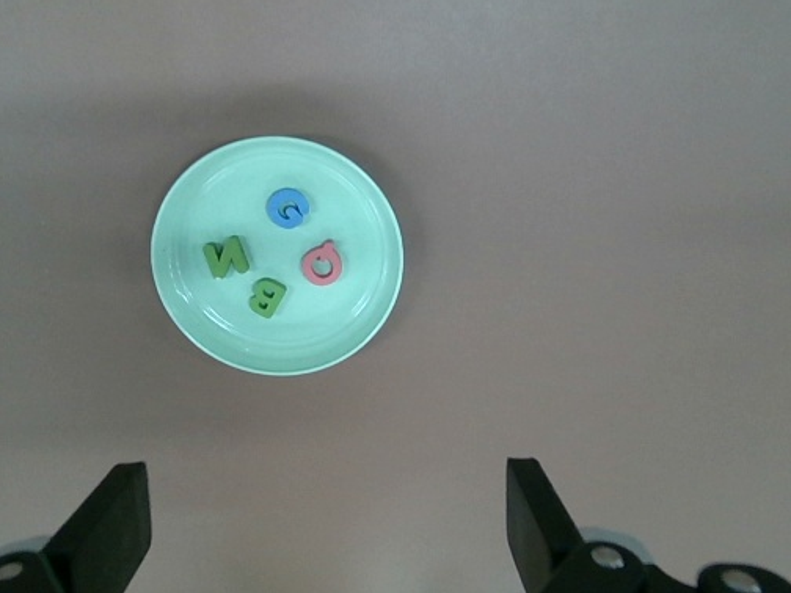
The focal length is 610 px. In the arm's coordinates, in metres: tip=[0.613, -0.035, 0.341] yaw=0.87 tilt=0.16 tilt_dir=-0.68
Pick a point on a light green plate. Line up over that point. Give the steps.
Light green plate: pixel (357, 319)
Where the gripper would land: (347, 208)
Gap right in the image ≈ 0.006 m
Gap up in the image ≈ -0.093 m
Image right, in the arm's axes = (cos(yaw), sin(yaw)) = (cos(0.87), sin(0.87)) = (0.645, 0.764)
Image up, in the arm's axes = (-sin(yaw), cos(yaw)) = (-0.764, 0.645)
Move = gap right * image right + gap up * image up = 0.006 * (0.645, 0.764) + (-0.093) * (-0.764, 0.645) = (0.075, -0.055) m
Goal = tip + move = (0.613, -0.035) + (0.075, -0.055) = (0.688, -0.090) m
Length of the move = sqrt(0.075^2 + (-0.055)^2) = 0.093 m
Lined up before the move (within 0.02 m)? 0.093 >= 0.02, so no
